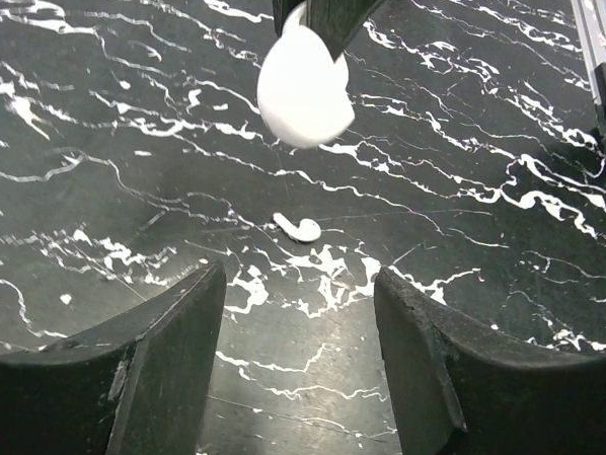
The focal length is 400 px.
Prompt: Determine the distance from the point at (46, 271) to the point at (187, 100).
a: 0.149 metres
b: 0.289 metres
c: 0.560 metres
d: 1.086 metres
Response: a

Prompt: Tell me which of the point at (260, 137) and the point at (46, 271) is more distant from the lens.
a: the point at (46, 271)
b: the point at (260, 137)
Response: b

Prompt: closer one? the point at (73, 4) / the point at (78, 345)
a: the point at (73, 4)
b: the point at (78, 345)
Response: b

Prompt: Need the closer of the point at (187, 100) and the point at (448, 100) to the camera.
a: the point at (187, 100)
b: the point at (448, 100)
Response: a

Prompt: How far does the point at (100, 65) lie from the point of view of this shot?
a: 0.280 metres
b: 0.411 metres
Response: a

